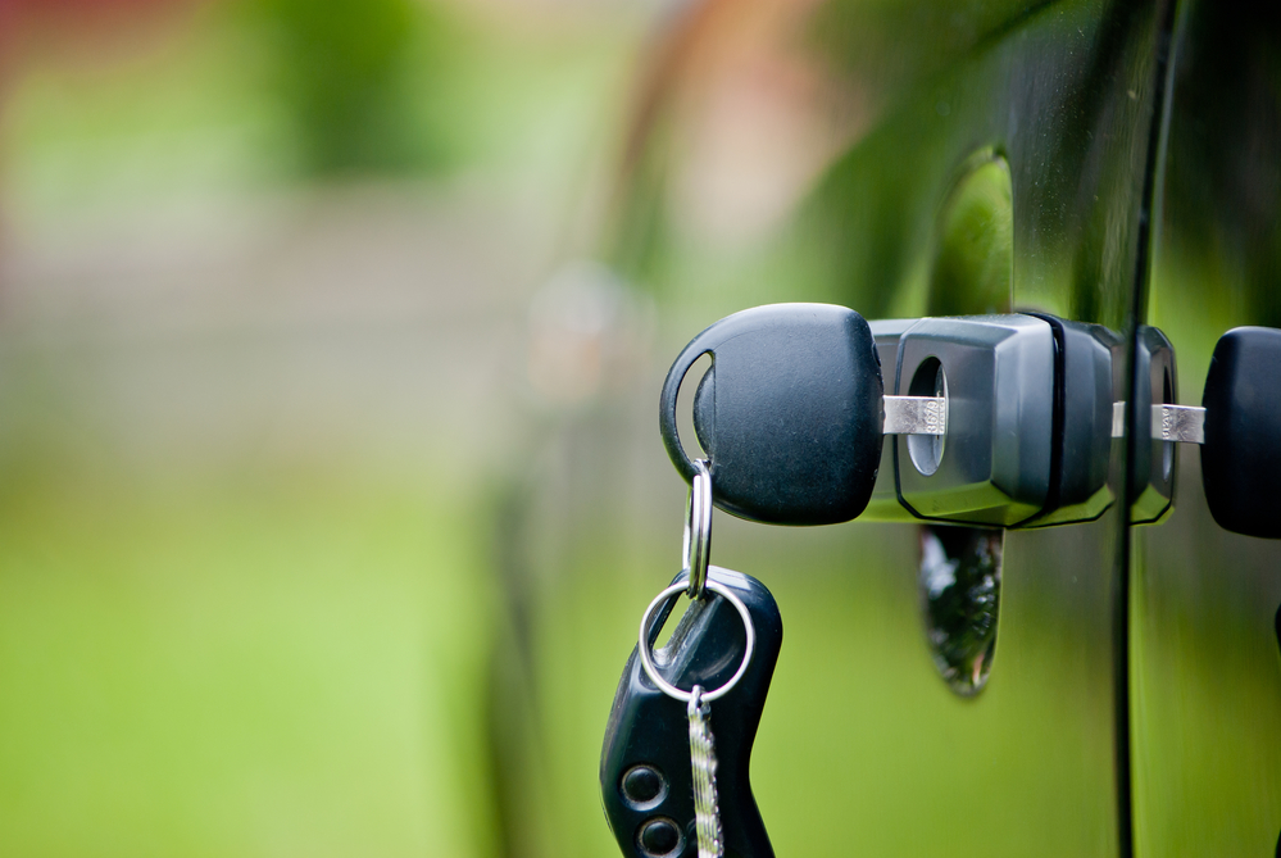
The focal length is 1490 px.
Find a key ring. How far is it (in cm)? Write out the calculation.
Location: (698, 529)
Opposite edges: (695, 598), (702, 459)
Apparent size = √((702 - 695)² + (598 - 459)²) = 139 px
Actual size ≈ 2.0 cm
Depth = focal length × actual size / apparent size = 1490 × 2.0 / 139 = 21.4 cm
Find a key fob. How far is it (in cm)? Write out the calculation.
Location: (664, 727)
Opposite edges: (652, 856), (736, 573)
Apparent size = √((736 - 652)² + (856 - 573)²) = 295 px
Actual size ≈ 4.4 cm
Depth = focal length × actual size / apparent size = 1490 × 4.4 / 295 = 22.2 cm
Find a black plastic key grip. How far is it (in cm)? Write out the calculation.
Location: (785, 412)
Opposite edges: (764, 307), (805, 522)
Apparent size = √((805 - 764)² + (522 - 307)²) = 219 px
Actual size ≈ 3.3 cm
Depth = focal length × actual size / apparent size = 1490 × 3.3 / 219 = 22.5 cm
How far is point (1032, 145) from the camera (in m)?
0.258
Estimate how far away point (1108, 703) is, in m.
0.256
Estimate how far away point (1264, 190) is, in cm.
23.8
